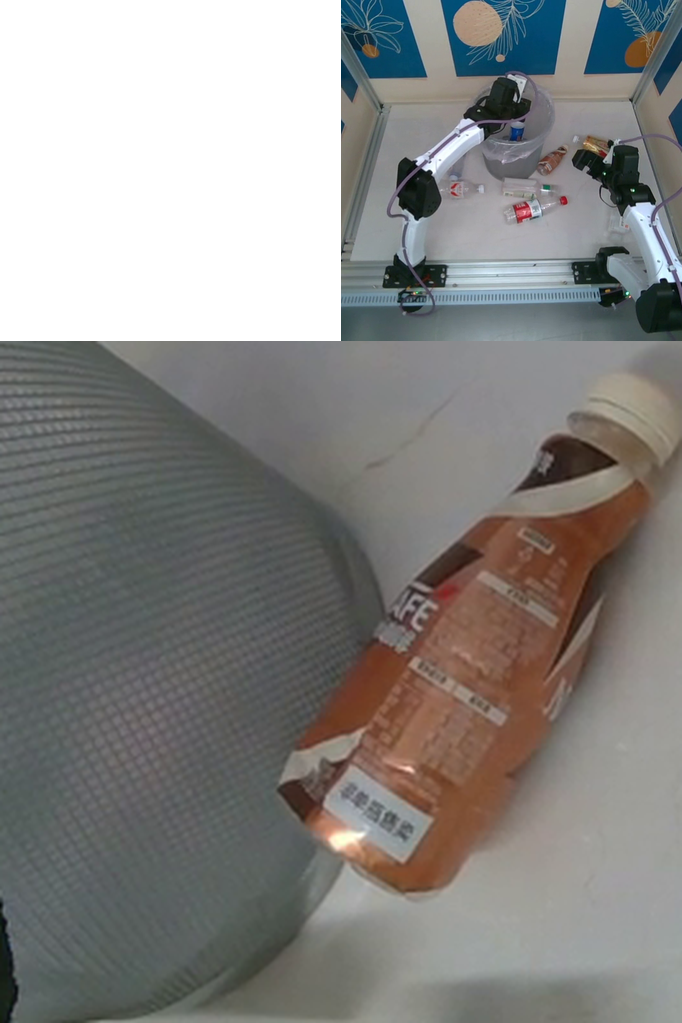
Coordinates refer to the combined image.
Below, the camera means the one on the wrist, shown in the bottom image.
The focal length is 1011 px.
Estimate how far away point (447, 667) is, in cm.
27.4
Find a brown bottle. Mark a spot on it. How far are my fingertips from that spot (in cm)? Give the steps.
Where the fingertips would meet: pixel (499, 944), depth ≈ 9.4 cm
Brown bottle: pixel (452, 690), depth ≈ 27.2 cm
Ahead = object depth - fingertip depth = 27.2 - 9.4 = 17.8 cm
Right of the fingertips ≈ -1.0 cm
Down from the fingertips ≈ -0.5 cm
Straight-line distance = √(ahead² + right² + down²) = √(17.8² + (-1.0)² + (-0.5)²) = 17.8 cm
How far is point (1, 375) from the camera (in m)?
0.24
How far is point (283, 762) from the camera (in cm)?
30.6
